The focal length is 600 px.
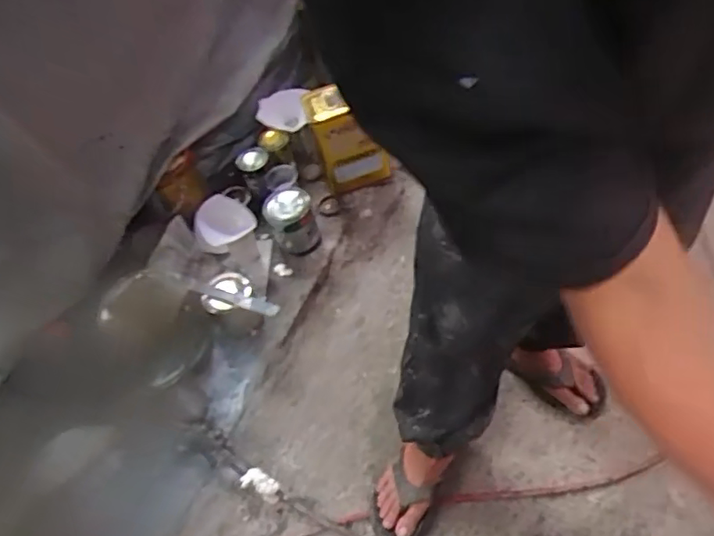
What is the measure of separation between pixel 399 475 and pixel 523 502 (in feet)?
0.779

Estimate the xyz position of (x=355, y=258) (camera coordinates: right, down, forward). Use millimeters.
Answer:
(-4, -22, 1368)

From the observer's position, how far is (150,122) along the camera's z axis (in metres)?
1.200

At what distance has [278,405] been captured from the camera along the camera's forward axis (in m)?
1.210

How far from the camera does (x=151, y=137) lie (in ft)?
3.918

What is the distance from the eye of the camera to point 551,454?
1.152 m

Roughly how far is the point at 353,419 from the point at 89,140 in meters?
0.711

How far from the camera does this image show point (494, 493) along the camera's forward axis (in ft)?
3.630

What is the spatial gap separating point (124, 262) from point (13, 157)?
11.41 inches

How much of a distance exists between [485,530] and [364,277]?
0.567 metres

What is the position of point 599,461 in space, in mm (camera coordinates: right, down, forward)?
(454, 362, 1129)

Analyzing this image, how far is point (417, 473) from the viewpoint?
108.8cm

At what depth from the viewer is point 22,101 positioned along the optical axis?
0.954 m

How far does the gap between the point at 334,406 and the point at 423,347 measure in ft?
1.099

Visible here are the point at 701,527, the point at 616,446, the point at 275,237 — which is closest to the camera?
the point at 701,527

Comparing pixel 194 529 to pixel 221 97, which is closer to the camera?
pixel 194 529

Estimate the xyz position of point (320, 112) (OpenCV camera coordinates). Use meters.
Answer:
(-0.075, -0.321, 1.243)

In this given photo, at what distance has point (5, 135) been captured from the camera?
0.871 metres

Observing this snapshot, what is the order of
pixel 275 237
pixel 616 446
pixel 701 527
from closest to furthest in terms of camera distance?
pixel 701 527 < pixel 616 446 < pixel 275 237

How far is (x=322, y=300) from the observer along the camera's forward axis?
1.314 metres

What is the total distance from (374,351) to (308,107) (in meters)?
0.531

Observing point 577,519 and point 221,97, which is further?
point 221,97
